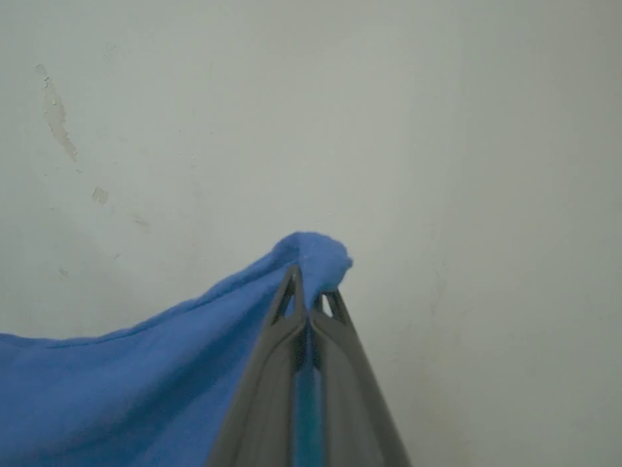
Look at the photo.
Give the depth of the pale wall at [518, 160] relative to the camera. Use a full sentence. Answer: Relative to the camera, the pale wall at [518, 160] sits at a depth of 10.5 inches.
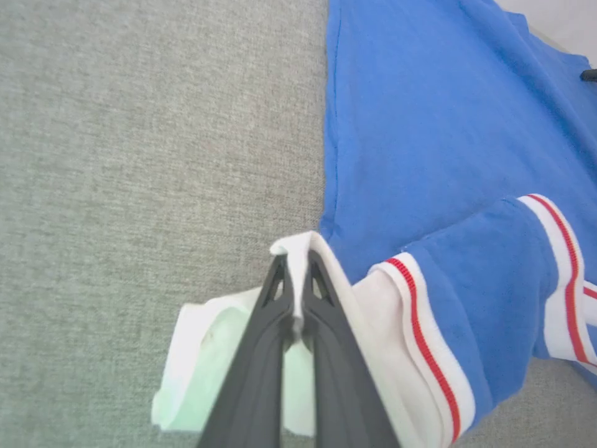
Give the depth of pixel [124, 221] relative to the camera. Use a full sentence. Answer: Relative to the camera, pixel [124, 221] sits at a depth of 4.4 inches.
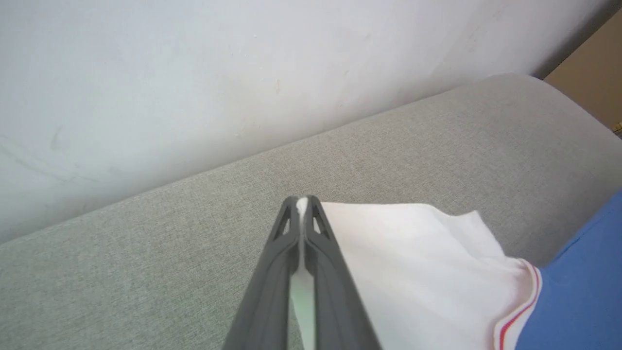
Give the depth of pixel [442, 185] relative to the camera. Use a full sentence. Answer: Relative to the camera, pixel [442, 185] sits at a depth of 9.3 inches.
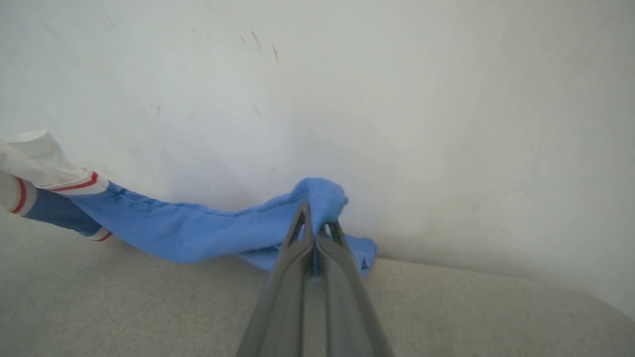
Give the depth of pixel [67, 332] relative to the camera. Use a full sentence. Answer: Relative to the camera, pixel [67, 332] sits at a depth of 8.6 inches.
